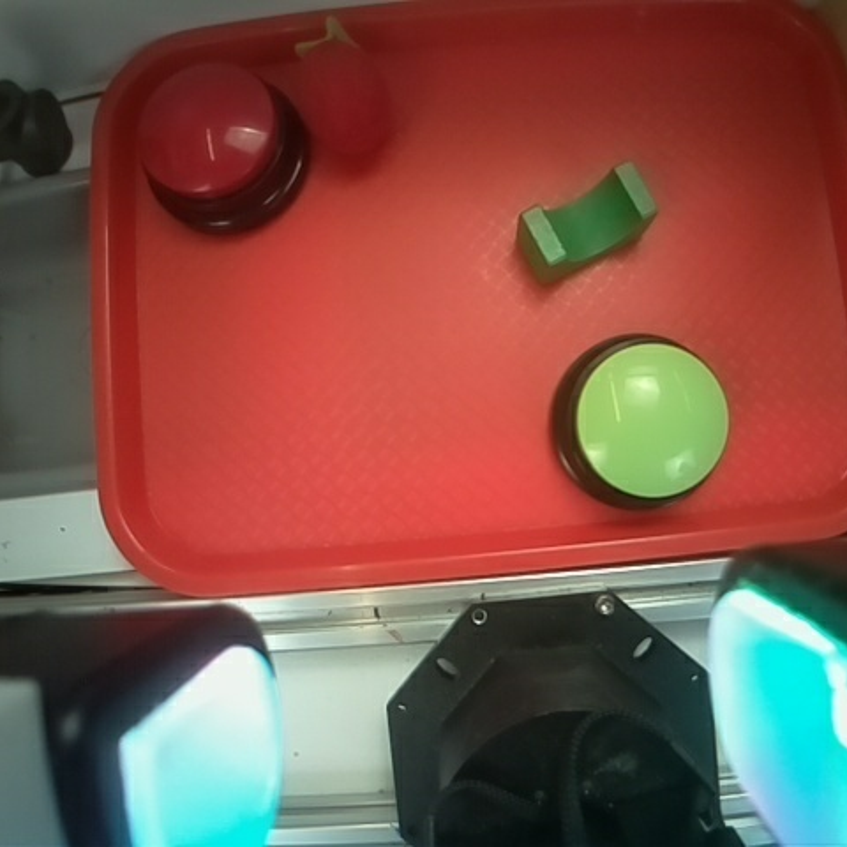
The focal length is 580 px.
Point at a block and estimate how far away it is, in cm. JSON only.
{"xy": [583, 221], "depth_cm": 29.3}
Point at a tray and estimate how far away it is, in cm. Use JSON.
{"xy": [406, 514], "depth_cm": 29.3}
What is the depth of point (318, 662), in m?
0.288
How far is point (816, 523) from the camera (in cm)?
28.5
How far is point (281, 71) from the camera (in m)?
0.303
